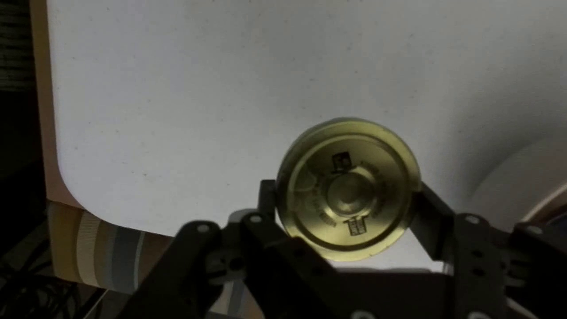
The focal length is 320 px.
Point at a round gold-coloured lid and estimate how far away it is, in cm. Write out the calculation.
Position in the image: (349, 178)
Edge pixels: (288, 149), (407, 226)
Size in pixels = sqrt((407 - 288)^2 + (226 - 149)^2) = 142 px
Physical size: about 6.5 cm
Distance from the camera = focal length * physical size / size in pixels = 320 * 6.5 / 142 = 14.6 cm
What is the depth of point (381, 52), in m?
0.189
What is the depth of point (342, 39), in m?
0.186
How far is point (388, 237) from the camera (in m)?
0.149
